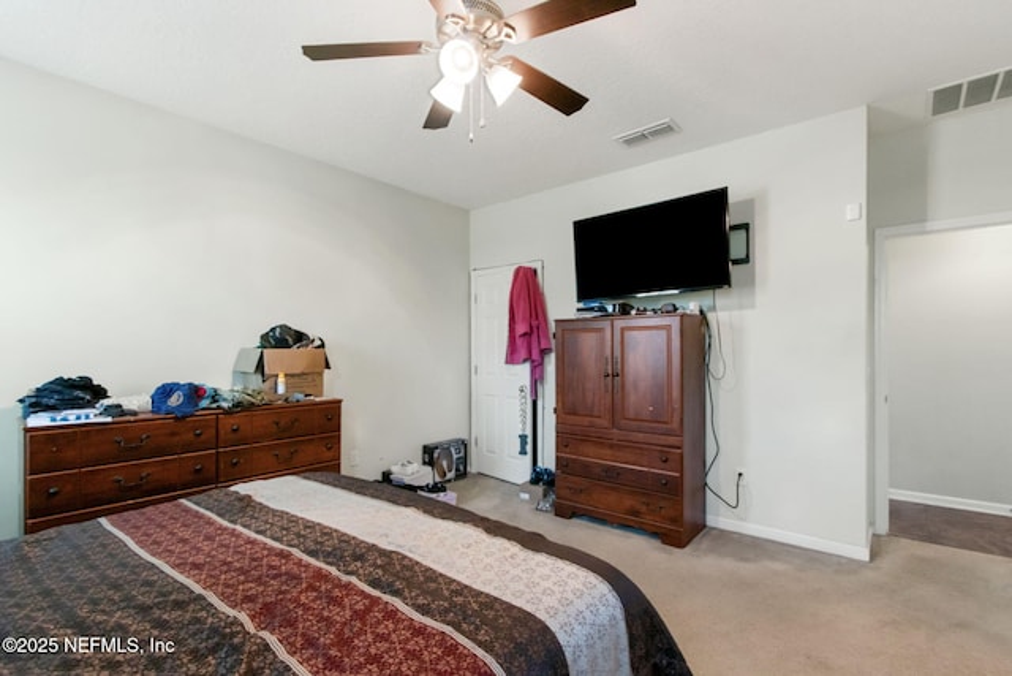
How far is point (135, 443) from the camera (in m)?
2.318
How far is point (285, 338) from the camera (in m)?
3.186
